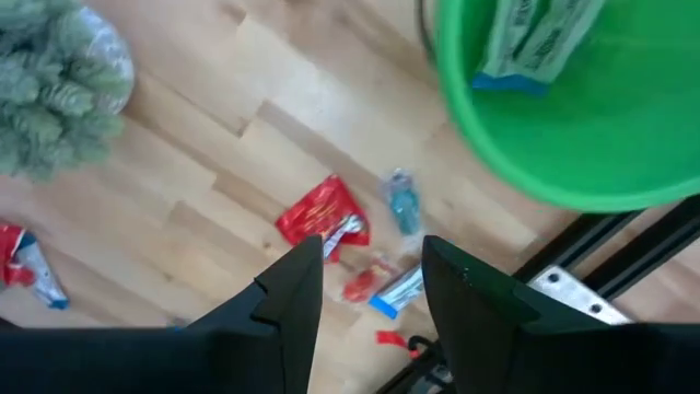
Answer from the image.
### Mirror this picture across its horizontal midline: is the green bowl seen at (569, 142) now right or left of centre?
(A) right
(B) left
A

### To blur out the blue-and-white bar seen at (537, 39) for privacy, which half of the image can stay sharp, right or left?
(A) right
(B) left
B

